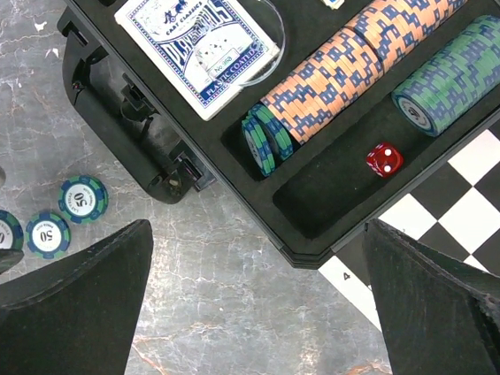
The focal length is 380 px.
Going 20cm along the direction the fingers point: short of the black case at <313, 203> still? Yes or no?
no
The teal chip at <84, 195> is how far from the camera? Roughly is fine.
31cm
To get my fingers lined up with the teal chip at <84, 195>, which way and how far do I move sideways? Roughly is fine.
14cm to the left
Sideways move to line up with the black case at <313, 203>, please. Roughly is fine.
4cm to the right
